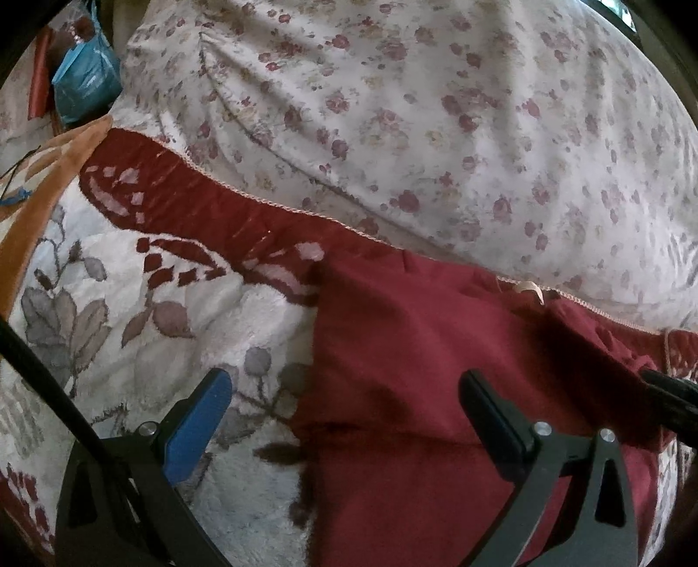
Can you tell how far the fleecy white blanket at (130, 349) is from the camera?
Approximately 16.0 cm.

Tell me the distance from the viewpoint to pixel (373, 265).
I'd estimate 21.9 cm.

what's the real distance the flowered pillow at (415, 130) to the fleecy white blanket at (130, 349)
Looks like 34.8 cm.

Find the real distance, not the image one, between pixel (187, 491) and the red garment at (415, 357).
It's about 14.9 cm.

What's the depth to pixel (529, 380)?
Around 14.9 cm.

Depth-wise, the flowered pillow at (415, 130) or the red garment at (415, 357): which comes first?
Pretty sure it's the red garment.

